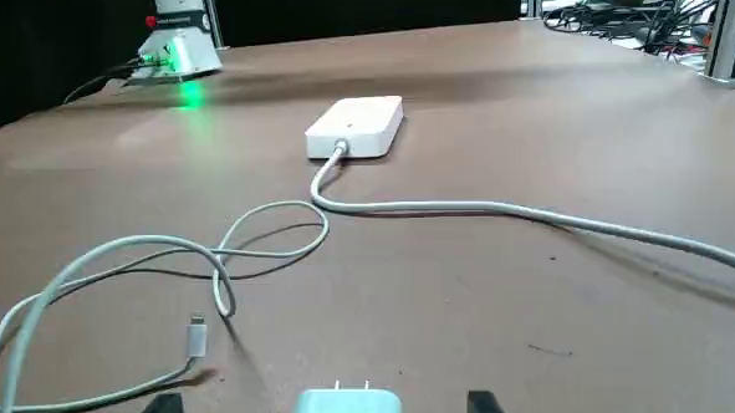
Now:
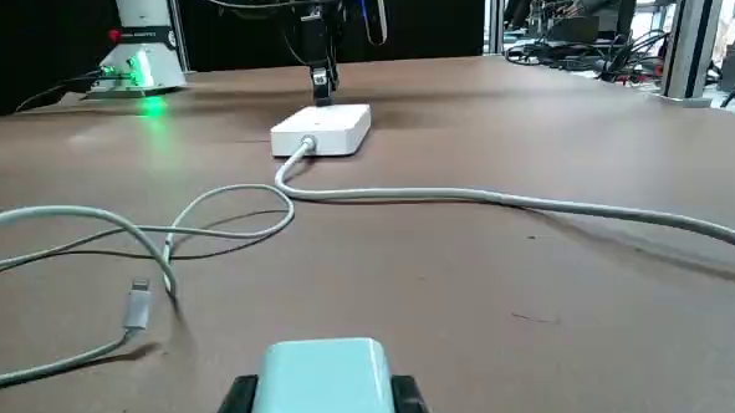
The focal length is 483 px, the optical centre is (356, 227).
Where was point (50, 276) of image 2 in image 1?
[117, 296]
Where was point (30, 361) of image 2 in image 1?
[111, 385]
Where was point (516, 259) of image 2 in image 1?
[538, 283]
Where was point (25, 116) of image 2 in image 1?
[75, 110]
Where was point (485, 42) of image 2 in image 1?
[523, 2]
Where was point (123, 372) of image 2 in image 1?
[188, 398]
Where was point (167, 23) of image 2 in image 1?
[200, 6]
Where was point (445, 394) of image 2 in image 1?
out of view
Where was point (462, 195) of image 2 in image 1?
[489, 208]
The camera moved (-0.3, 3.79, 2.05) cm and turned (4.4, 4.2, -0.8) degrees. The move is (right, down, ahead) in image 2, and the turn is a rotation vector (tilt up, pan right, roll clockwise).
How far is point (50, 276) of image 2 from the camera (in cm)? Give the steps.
In image 1: (117, 296)
Lens distortion: small
With the camera's turn undone = (117, 296) rotated by (-4.4, -4.2, 0.8) degrees = (66, 334)
Shift in y = 334 - 276 = 58 px
Pixels from centre = 334 - 227 = 107 px
Depth = (focal length × move down - pixels from centre × move ahead) / shift = (483 × 3.79 - 107 × 2.05) / 58 = (1830.57 - 219.35) / 58 = 1611.22 / 58 = 27.8 cm
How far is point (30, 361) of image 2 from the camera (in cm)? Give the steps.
In image 1: (111, 385)
Lens distortion: small
With the camera's turn undone = (111, 385) rotated by (-4.4, -4.2, 0.8) degrees = (54, 431)
Shift in y = 431 - 361 = 70 px
Pixels from centre = 431 - 227 = 204 px
Depth = (focal length × move down - pixels from centre × move ahead) / shift = (483 × 3.79 - 204 × 2.05) / 70 = (1830.57 - 418.2) / 70 = 1412.37 / 70 = 20.2 cm
